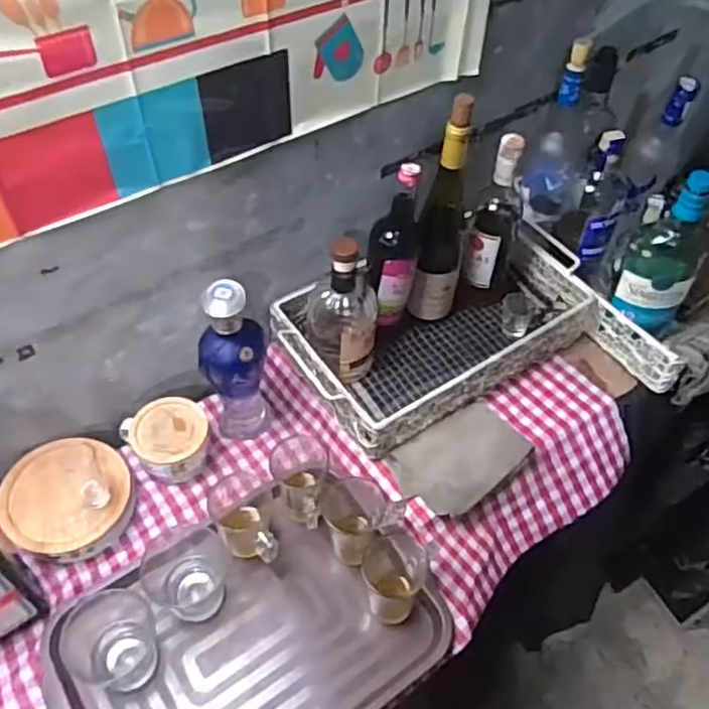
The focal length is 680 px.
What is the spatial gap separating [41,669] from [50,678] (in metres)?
0.02

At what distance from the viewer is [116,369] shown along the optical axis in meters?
0.86

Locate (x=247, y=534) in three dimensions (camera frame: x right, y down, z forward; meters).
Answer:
(-0.130, 0.219, 0.827)

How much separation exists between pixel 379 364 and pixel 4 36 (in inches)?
23.48

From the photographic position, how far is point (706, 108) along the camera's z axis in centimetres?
130.6

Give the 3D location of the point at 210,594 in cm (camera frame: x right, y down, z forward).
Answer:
(-17.1, 28.6, 80.9)

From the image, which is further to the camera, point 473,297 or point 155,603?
point 473,297

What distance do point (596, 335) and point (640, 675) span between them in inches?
31.04

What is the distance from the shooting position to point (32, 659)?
0.77 metres

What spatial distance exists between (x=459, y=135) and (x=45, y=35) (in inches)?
17.77

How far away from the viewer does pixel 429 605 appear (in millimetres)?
806

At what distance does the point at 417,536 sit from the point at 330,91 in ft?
1.76

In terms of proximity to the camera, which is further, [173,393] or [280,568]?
[173,393]

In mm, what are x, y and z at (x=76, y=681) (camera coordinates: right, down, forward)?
(-304, 357, 742)

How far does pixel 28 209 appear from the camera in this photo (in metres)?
0.66

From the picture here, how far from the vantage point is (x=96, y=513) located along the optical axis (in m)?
0.83

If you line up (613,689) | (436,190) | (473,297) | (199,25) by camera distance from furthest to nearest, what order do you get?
(613,689)
(473,297)
(436,190)
(199,25)

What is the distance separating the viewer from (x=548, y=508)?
0.92 meters

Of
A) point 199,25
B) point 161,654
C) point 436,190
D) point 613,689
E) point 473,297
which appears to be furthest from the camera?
point 613,689

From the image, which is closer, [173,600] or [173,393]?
[173,600]

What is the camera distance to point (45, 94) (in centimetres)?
59.2

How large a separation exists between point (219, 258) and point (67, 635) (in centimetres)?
46.6

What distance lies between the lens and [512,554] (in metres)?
0.91
